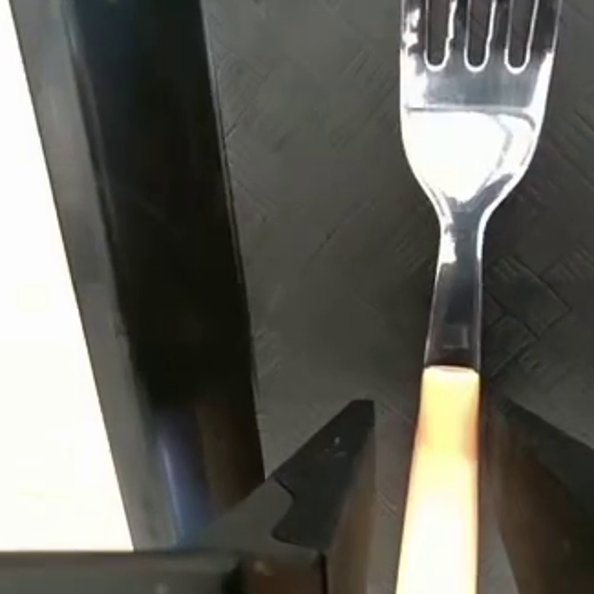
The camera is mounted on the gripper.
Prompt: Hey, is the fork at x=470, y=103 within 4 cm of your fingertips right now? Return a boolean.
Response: False

